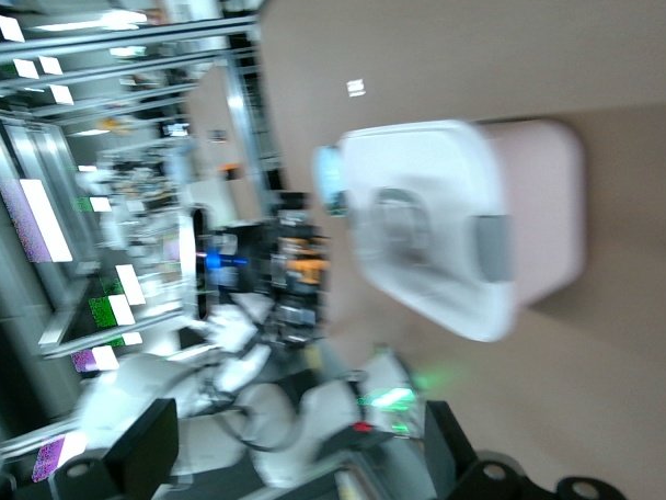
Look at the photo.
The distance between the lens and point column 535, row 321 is 57 cm.
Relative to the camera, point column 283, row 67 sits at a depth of 123 cm.
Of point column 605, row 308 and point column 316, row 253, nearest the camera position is point column 316, row 253.
